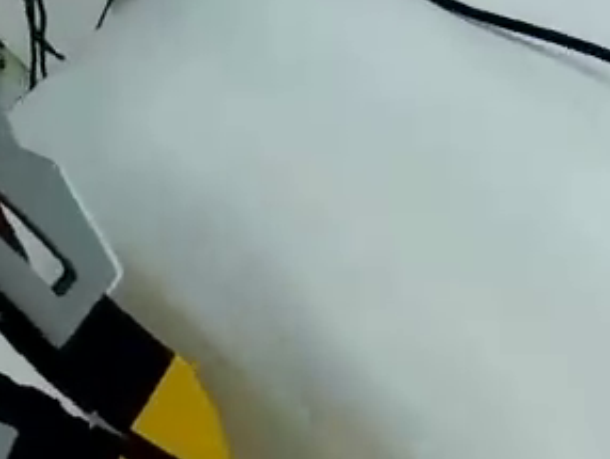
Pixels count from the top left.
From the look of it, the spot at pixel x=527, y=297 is 14.5 cm from the camera.
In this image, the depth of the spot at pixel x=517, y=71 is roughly 19.3 cm.
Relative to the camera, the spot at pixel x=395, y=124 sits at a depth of 19.2 cm.
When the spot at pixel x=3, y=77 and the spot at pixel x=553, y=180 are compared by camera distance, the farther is the spot at pixel x=3, y=77.
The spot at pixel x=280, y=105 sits 21.3 cm from the camera.
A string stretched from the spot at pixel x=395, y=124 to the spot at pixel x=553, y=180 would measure 7.1 cm.
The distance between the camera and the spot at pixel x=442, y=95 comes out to 19.5 cm.
